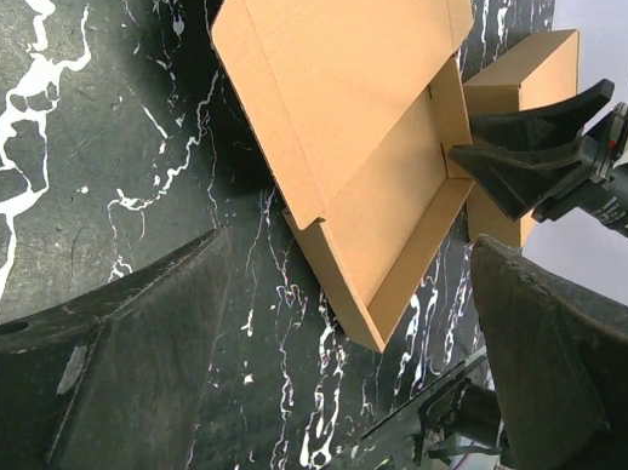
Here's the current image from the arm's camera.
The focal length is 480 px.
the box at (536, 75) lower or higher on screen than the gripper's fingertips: Higher.
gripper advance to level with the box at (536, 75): 31.4 centimeters.
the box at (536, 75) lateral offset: 18.6 centimeters to the right.
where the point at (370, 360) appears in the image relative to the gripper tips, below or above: Below.
